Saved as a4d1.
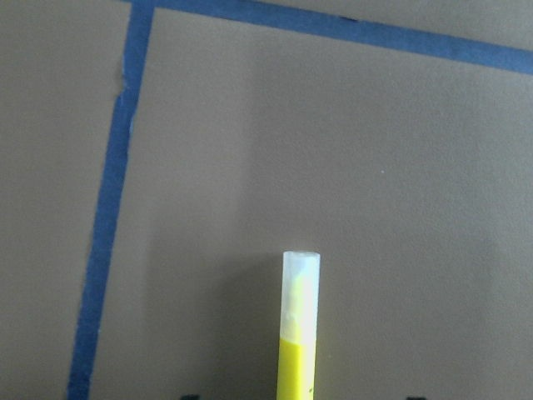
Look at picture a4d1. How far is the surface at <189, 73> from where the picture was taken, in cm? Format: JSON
{"answer_cm": 17.0}
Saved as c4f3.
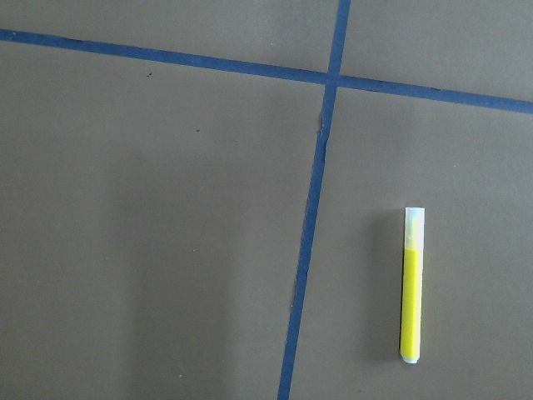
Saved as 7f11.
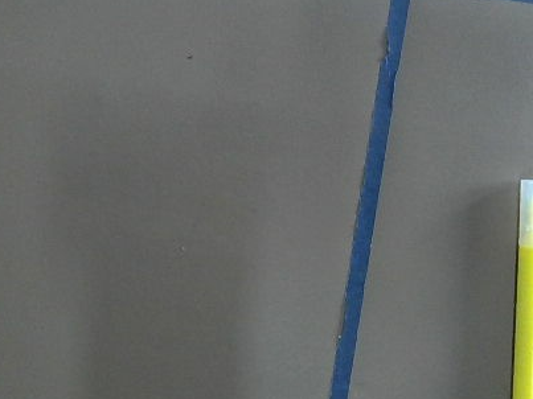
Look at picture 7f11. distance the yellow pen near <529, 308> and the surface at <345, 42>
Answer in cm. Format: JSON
{"answer_cm": 17.6}
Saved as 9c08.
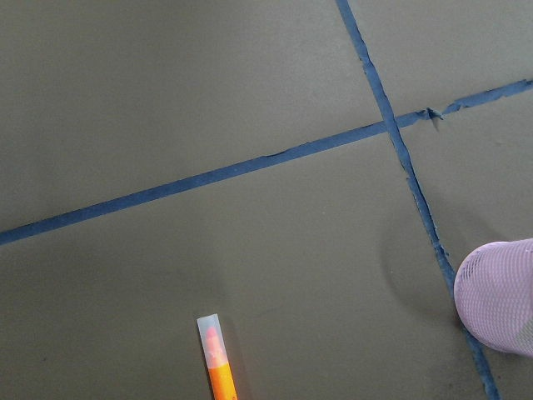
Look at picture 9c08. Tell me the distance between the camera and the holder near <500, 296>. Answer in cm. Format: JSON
{"answer_cm": 24.4}
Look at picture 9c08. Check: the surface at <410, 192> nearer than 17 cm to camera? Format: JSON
{"answer": false}
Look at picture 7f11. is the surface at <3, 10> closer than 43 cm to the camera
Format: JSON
{"answer": true}
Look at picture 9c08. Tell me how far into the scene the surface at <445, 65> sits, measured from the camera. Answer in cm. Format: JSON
{"answer_cm": 33.4}
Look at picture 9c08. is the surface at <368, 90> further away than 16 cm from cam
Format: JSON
{"answer": true}
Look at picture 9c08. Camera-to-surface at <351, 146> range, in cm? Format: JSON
{"answer_cm": 32.0}
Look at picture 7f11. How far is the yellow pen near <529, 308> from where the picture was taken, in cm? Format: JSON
{"answer_cm": 32.7}
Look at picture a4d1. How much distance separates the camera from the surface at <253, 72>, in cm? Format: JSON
{"answer_cm": 17.1}
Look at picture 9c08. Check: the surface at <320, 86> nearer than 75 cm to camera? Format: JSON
{"answer": true}
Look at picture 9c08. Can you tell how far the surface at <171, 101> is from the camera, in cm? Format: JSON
{"answer_cm": 32.8}
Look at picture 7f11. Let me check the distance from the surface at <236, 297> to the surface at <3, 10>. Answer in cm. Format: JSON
{"answer_cm": 20.6}
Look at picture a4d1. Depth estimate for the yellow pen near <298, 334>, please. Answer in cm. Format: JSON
{"answer_cm": 16.3}
